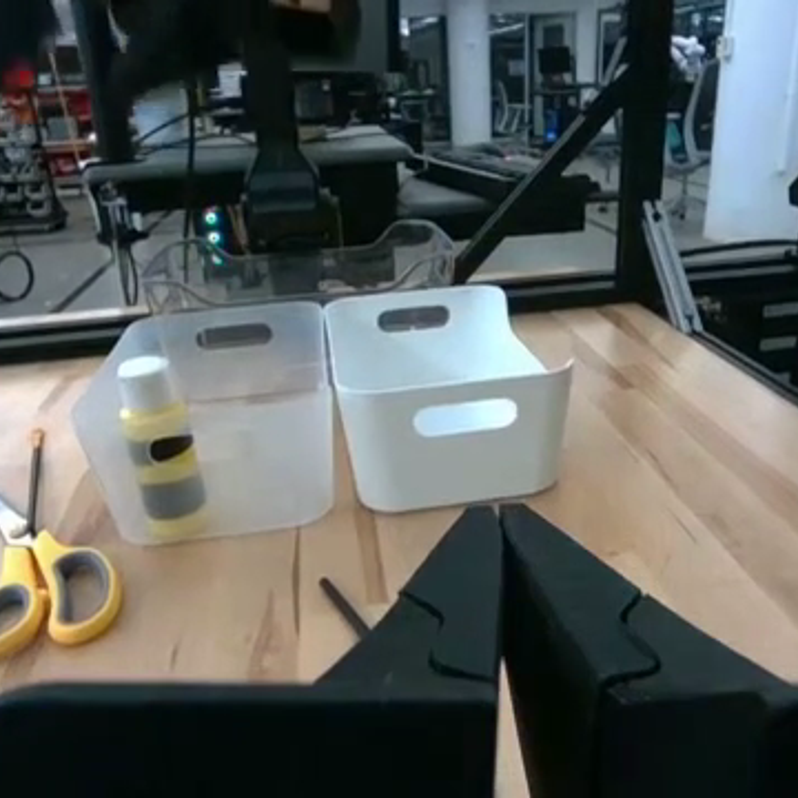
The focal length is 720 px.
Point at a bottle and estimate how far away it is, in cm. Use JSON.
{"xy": [154, 413], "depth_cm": 37.4}
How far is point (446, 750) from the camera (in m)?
0.036
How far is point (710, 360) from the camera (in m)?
0.624
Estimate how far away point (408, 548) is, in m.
0.395
